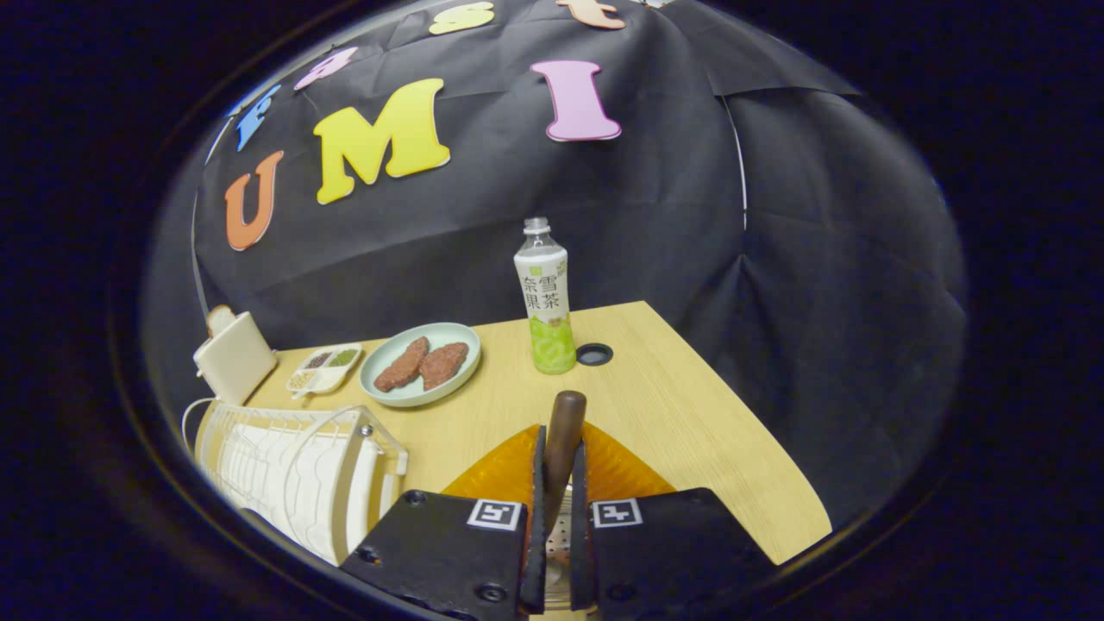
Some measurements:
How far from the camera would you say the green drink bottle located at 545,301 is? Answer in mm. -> 283 mm
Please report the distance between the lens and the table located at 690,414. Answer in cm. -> 25.1 cm
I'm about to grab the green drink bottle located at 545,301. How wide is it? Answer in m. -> 0.046 m
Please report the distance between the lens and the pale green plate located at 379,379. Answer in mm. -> 323 mm
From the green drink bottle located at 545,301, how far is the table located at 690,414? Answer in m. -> 0.205 m
